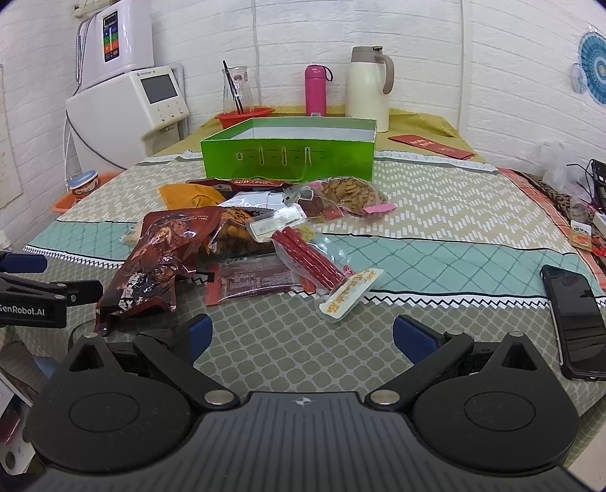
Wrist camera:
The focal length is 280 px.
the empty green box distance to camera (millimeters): 395
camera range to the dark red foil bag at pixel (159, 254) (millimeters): 234
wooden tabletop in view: No
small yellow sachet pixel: (191, 196)
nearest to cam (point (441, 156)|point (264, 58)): point (441, 156)
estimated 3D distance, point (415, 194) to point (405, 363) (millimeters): 272
